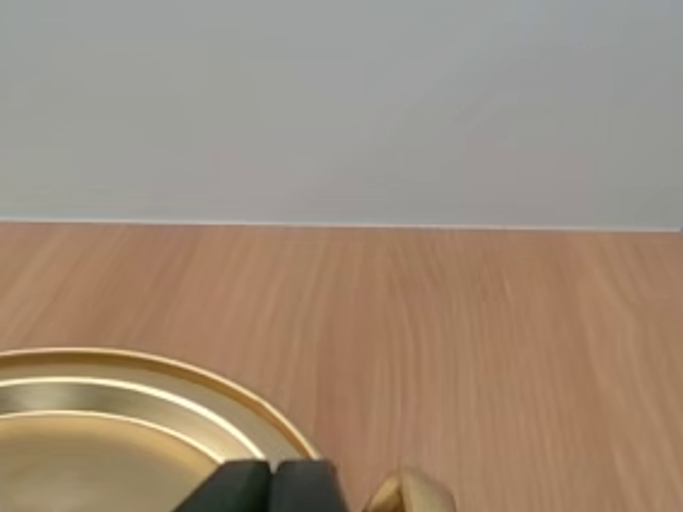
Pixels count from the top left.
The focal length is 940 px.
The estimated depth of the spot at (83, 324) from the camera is 0.432 meters.
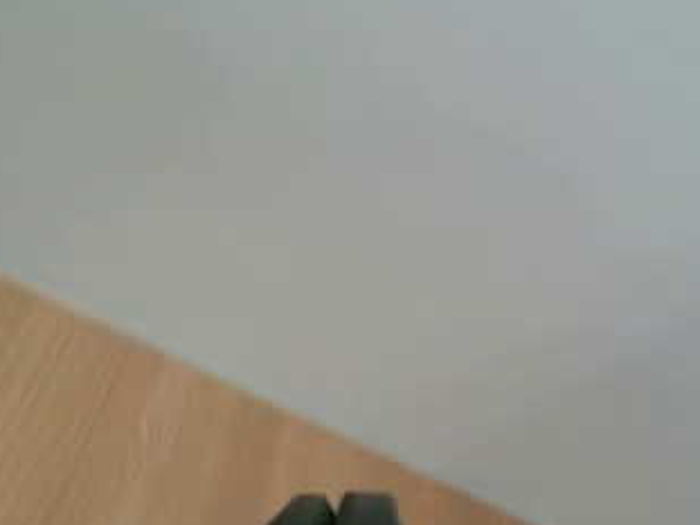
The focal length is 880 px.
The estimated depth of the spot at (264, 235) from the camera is 0.511 meters.
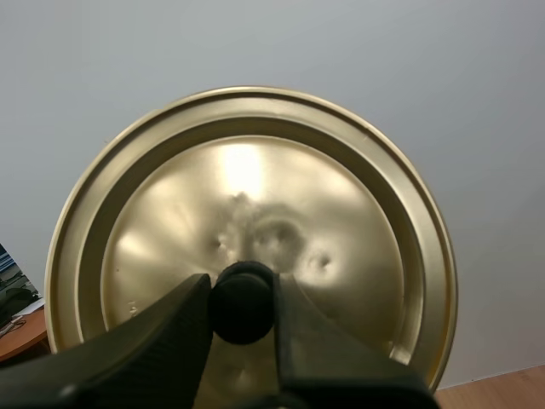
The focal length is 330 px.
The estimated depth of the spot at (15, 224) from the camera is 0.479 meters.
